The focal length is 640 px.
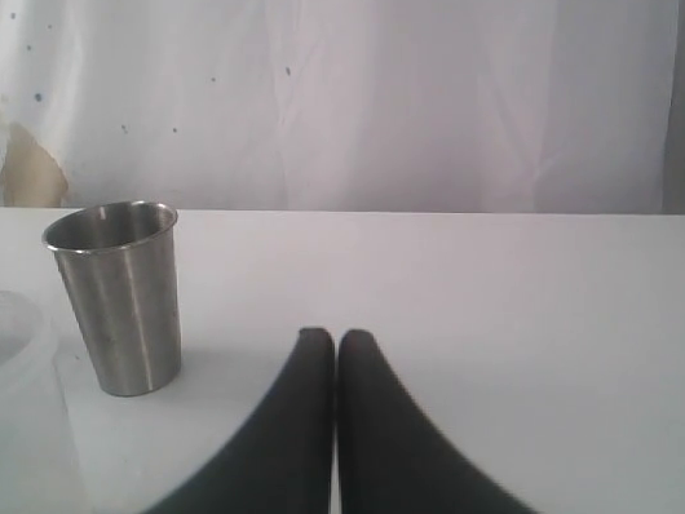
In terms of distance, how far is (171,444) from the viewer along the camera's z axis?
0.387 meters

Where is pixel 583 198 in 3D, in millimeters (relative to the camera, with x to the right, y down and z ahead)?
(286, -70, 763)

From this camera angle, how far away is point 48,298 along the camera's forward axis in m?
0.593

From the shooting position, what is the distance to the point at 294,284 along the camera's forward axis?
1.924ft

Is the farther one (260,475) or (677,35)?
(677,35)

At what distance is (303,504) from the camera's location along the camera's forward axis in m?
0.066

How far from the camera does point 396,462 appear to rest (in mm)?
76

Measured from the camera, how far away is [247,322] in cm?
52.4

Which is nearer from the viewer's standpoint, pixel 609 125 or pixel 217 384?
pixel 217 384

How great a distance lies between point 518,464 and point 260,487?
31.6 centimetres

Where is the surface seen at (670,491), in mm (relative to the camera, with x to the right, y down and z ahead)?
(164, 117, 331)

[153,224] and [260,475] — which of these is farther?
[153,224]

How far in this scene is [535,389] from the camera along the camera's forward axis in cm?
41.7

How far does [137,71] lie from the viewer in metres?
0.822

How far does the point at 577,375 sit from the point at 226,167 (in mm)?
561

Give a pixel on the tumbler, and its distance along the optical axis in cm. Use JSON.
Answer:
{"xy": [119, 296], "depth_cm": 38.2}

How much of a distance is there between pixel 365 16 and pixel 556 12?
209 mm

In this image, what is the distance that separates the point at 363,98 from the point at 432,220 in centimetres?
17.5
